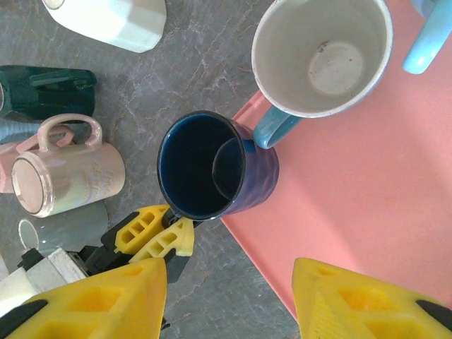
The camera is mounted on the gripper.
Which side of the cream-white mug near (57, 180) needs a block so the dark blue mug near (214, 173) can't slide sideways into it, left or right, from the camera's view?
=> right
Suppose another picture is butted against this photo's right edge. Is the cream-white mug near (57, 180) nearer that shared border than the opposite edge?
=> no
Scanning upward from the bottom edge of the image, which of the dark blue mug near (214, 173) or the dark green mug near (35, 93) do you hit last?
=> the dark green mug
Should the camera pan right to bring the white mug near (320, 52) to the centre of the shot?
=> yes
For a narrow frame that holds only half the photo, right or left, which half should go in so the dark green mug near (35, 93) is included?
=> left
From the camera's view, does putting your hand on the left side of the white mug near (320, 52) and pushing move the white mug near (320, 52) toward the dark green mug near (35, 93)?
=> no
